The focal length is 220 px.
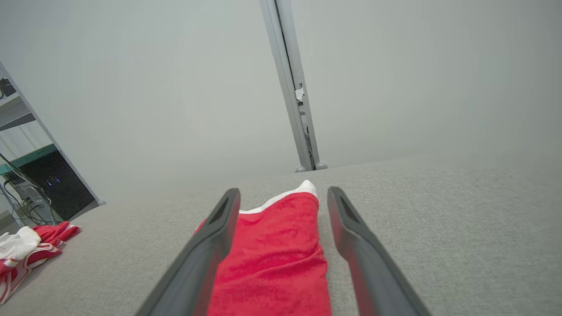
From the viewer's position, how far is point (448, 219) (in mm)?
241

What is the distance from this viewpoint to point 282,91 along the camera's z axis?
63.1 centimetres

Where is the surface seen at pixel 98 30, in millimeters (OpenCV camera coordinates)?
(-539, -372, 612)

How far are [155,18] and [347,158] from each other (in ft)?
2.27

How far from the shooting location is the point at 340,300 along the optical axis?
0.628 ft

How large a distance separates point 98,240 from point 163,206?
0.410 feet

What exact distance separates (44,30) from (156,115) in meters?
0.42

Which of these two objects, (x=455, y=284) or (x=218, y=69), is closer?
(x=455, y=284)

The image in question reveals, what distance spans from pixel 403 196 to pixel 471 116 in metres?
0.46

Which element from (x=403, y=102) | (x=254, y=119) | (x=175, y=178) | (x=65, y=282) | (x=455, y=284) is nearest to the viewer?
(x=455, y=284)

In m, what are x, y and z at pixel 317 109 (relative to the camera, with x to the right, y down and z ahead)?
(0.110, -0.138, 0.638)

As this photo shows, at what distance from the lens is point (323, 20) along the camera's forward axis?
1.746 feet

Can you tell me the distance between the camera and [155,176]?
831 mm

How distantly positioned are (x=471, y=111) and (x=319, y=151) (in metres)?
0.42

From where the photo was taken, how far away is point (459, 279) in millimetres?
182

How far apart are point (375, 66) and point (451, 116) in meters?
0.25

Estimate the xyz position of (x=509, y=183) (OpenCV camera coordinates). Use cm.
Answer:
(30.0, 3.5, 27.0)

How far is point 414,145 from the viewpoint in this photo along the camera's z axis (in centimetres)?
62.6

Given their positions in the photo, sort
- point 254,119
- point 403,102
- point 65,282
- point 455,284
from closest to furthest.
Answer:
point 455,284, point 65,282, point 403,102, point 254,119

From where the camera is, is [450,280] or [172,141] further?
[172,141]

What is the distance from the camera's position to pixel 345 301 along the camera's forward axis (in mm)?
189

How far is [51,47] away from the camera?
0.65 metres

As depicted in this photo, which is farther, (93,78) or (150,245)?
(93,78)
